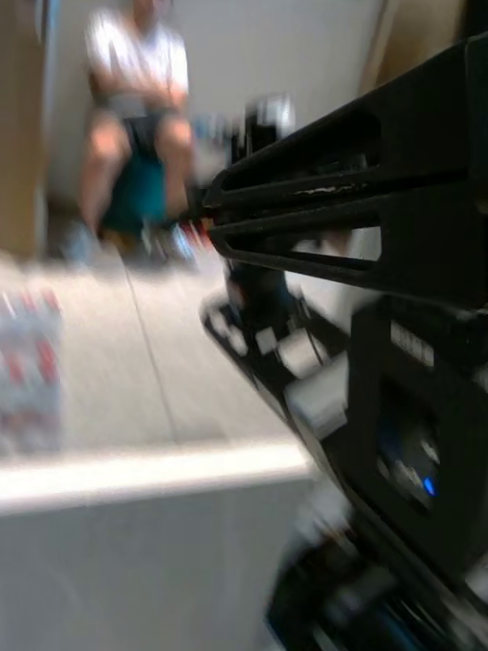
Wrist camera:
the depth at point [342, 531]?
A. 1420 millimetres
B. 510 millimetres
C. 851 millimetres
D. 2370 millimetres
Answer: C
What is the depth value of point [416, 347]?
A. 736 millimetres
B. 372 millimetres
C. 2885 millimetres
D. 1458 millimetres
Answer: B
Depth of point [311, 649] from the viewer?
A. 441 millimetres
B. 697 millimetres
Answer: B
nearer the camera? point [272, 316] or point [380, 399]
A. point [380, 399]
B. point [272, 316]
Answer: A
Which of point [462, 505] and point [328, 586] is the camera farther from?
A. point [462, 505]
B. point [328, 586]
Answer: B
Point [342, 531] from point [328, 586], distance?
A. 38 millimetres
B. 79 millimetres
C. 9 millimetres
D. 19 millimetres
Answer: B
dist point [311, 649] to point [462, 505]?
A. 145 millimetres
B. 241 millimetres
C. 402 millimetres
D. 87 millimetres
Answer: C
